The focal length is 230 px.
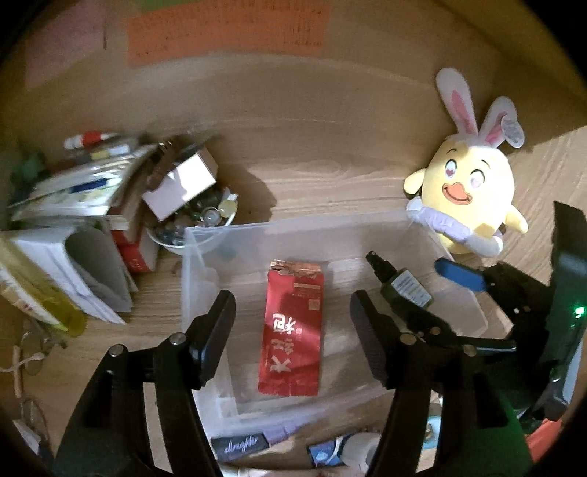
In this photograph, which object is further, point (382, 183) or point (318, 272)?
point (382, 183)

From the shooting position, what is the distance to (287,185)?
308mm

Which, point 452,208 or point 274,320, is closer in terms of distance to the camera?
point 274,320

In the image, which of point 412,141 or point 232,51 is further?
point 412,141

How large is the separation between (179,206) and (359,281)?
0.214 m

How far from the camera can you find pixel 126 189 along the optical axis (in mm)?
161

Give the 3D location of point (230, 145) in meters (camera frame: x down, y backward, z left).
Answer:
(-0.109, -0.245, 0.074)

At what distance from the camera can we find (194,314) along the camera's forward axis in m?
0.143

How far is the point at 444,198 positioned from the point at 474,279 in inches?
6.01

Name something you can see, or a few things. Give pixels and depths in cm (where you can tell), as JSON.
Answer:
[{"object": "red packet", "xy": [291, 330], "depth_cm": 19.8}, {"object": "clear plastic bin", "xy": [228, 234]}]

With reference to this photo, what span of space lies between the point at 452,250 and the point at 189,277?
13.29 inches

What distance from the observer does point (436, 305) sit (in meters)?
0.216

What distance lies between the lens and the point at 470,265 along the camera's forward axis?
0.291 metres

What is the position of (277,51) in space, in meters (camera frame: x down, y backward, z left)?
(-0.190, -0.173, 0.016)

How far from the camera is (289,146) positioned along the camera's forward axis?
0.265 meters

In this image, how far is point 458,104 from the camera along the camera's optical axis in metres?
0.211

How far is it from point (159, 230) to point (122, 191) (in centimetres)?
6.5

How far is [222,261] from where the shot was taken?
0.724ft
